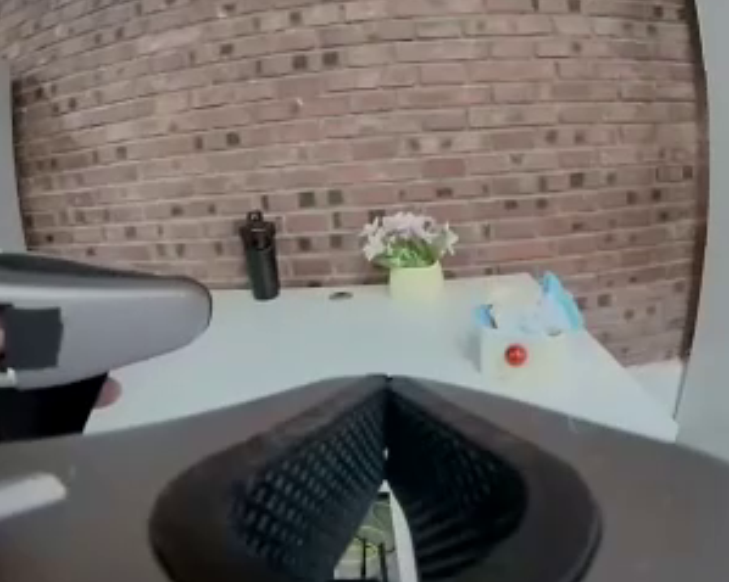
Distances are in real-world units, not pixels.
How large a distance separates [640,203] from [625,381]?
0.64 metres

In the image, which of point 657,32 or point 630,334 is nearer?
point 657,32

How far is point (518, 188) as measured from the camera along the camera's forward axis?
2.766 feet

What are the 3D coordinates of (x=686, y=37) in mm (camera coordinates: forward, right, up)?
(633, 902, 649)

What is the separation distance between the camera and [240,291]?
3.184 ft

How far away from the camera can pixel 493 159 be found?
2.695 ft

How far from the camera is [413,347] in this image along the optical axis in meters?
0.65

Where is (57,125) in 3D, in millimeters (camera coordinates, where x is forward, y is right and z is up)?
(877, -965, 449)

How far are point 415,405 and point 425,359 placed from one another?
0.52m

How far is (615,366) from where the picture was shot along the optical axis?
49.0cm

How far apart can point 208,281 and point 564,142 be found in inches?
40.36

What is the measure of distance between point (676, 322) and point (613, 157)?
23.18 inches

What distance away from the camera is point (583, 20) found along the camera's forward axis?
66.2cm

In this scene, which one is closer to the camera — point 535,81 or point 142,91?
point 535,81

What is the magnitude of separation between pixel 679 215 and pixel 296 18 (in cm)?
118.7

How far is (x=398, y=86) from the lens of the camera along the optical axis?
774 mm

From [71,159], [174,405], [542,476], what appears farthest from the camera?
[71,159]

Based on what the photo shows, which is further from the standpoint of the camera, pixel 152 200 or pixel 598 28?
pixel 152 200

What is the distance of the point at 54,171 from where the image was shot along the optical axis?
0.93m

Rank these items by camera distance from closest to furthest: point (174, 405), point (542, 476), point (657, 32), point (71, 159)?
point (542, 476), point (174, 405), point (657, 32), point (71, 159)

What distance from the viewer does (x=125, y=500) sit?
5.2 cm

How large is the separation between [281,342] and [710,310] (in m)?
1.12

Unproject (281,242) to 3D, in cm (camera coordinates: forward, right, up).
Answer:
(94.6, -21.7, 12.2)
